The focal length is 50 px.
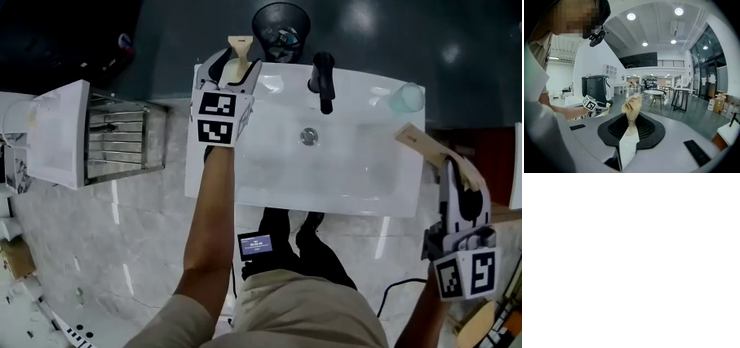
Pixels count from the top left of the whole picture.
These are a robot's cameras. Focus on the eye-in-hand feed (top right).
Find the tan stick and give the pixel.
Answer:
[632, 111]

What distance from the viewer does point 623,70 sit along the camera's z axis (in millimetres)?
4488

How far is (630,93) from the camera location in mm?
4190

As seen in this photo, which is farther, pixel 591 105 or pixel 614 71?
pixel 614 71

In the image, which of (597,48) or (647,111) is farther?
(597,48)

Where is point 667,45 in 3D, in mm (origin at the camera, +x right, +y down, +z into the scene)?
(4068, -4760, 4441)

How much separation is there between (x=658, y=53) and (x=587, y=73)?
23.622 ft

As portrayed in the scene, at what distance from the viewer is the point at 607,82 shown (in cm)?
155.1

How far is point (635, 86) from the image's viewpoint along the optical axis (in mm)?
5398

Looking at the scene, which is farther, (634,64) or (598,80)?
(634,64)

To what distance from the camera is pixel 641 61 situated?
21.200 ft

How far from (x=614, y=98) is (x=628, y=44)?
7141mm

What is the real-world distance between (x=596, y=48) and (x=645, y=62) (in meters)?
5.855

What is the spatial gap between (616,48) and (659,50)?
238.56 inches

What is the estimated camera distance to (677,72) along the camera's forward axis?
15.802 feet

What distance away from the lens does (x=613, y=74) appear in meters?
3.281

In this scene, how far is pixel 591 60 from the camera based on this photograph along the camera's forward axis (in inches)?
74.87

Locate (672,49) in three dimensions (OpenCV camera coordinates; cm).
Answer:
(464.7, -429.6, 436.3)
